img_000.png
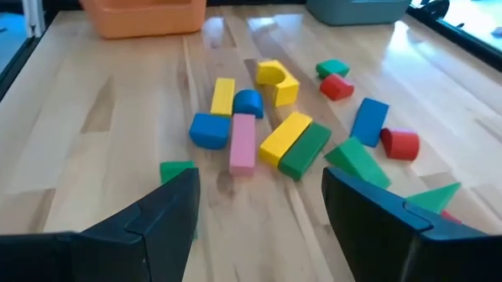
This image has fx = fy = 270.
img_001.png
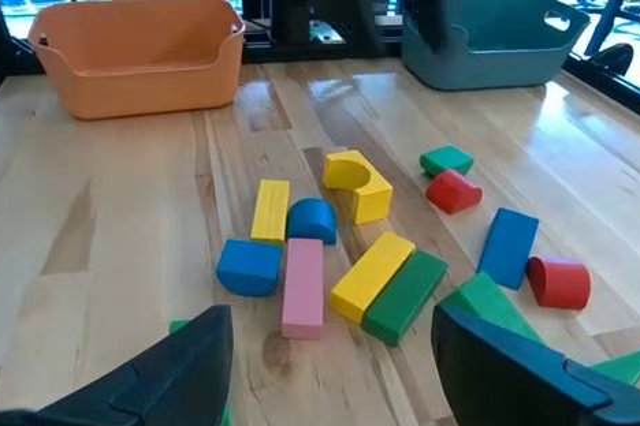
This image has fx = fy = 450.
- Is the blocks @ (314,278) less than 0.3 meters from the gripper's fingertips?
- yes
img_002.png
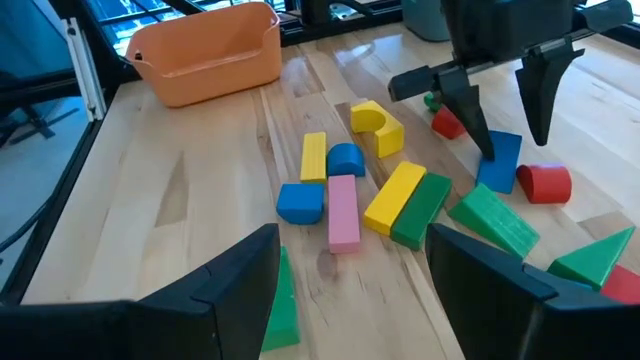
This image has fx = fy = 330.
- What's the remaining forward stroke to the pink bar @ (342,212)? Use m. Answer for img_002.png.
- around 0.150 meters
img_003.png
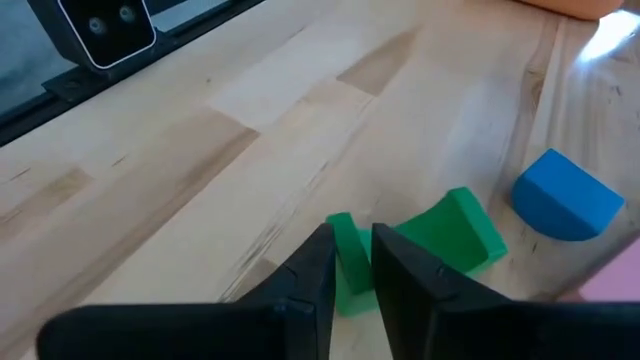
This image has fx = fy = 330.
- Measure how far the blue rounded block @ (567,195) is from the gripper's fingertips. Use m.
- around 0.104 meters
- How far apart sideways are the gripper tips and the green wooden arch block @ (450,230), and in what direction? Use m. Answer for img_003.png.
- right: 0.035 meters
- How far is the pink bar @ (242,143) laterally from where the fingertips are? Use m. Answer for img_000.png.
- left: 0.007 meters
